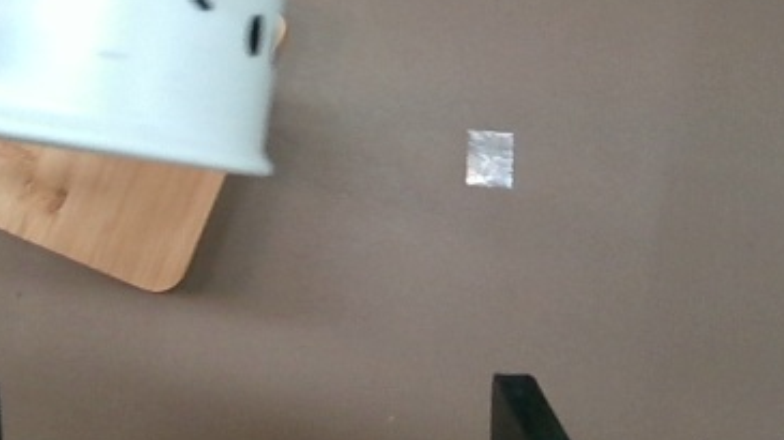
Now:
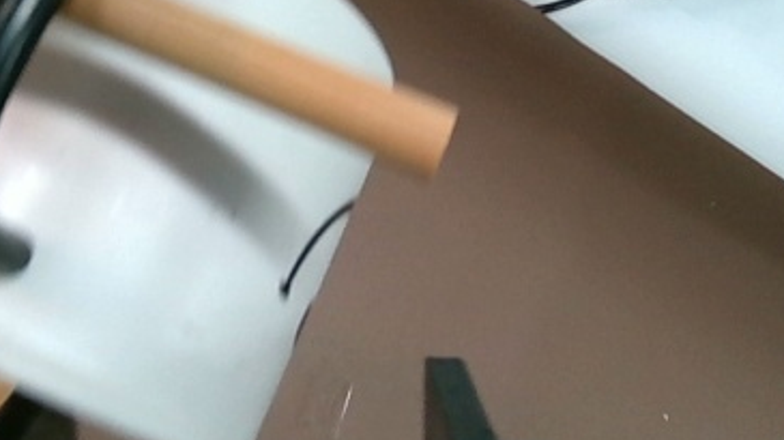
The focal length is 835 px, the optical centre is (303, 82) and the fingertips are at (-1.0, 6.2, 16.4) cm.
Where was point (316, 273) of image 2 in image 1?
out of view
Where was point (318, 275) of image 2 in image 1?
out of view
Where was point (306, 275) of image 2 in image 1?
out of view
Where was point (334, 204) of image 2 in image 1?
out of view
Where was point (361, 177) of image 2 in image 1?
out of view
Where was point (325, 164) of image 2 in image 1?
out of view
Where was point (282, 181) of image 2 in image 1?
out of view
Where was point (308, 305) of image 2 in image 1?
[254, 17]
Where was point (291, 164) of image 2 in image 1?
out of view
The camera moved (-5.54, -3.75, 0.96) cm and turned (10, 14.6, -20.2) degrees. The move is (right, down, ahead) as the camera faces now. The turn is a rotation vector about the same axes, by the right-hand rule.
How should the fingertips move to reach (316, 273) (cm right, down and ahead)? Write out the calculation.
Same point in image 1: out of view, so can't triangulate
Depth by eye ≈ 15.9 cm
Right of the camera = (x - centre x) × depth / focal length = (316 - 303) × 15.9 / 835 = 0.2 cm
Down from the camera = (y - centre y) × depth / focal length = (273 - 82) × 15.9 / 835 = 3.6 cm
From the fingertips = (right, down, depth) - fingertips = (0.2, 3.6, 15.9) - (-1.0, 6.2, 16.4) = (1.2, -2.6, -0.5) cm
Would closing now pinch that exact spot? no
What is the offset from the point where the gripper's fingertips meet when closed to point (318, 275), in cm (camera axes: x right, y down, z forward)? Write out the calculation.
Same point in image 1: out of view, so can't triangulate
Depth by eye ≈ 16.2 cm
Right of the camera = (x - centre x) × depth / focal length = (318 - 303) × 16.2 / 835 = 0.3 cm
Down from the camera = (y - centre y) × depth / focal length = (275 - 82) × 16.2 / 835 = 3.7 cm
From the fingertips = (right, down, depth) - fingertips = (0.3, 3.7, 16.2) - (-1.0, 6.2, 16.4) = (1.3, -2.5, -0.2) cm
Would closing now pinch that exact spot? no
